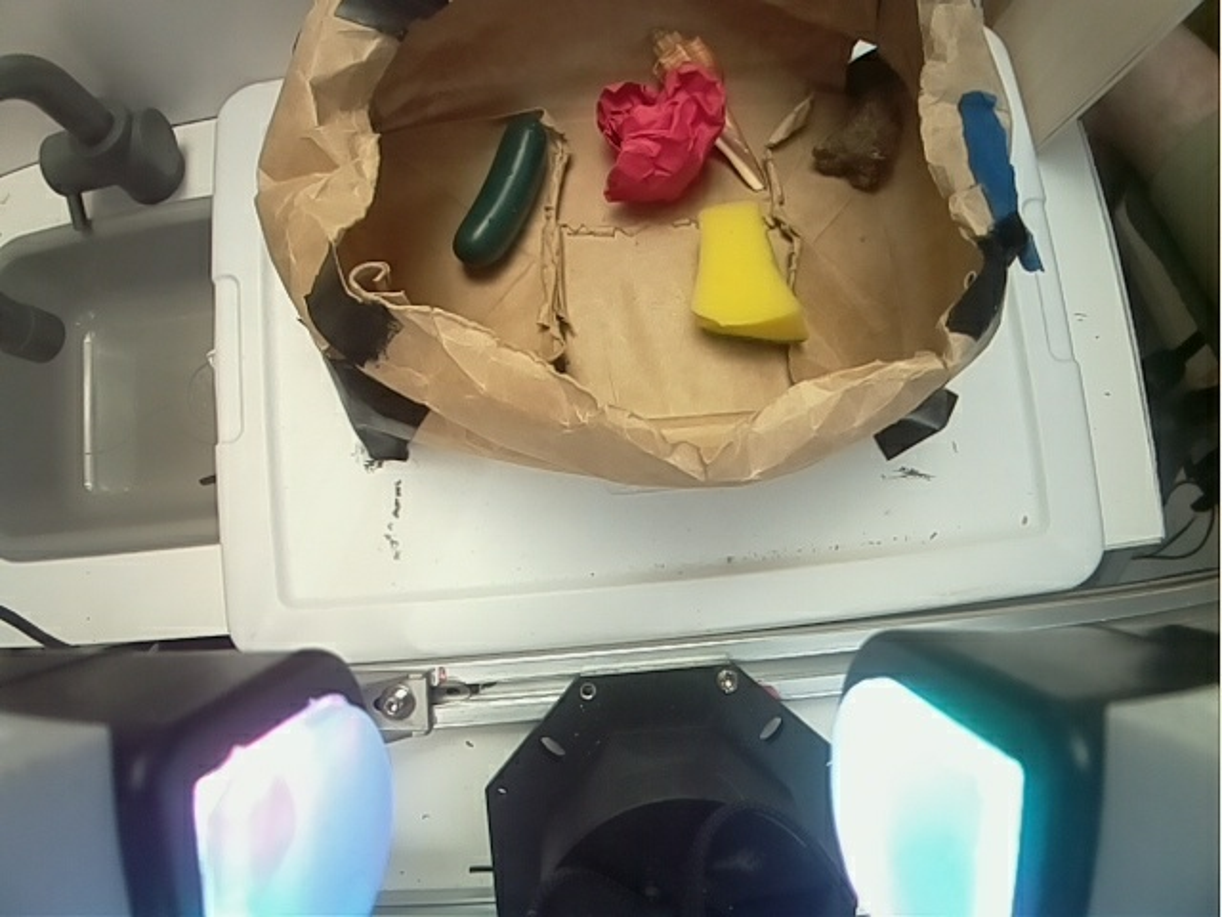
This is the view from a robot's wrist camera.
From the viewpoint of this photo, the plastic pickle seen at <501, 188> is 27.8 centimeters away.
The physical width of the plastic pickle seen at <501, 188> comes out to 2.4 centimeters.
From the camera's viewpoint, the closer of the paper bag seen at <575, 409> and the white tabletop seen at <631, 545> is the paper bag.
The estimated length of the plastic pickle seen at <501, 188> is 7.4 centimeters.
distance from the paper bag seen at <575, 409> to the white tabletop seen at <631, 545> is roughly 13.4 centimeters
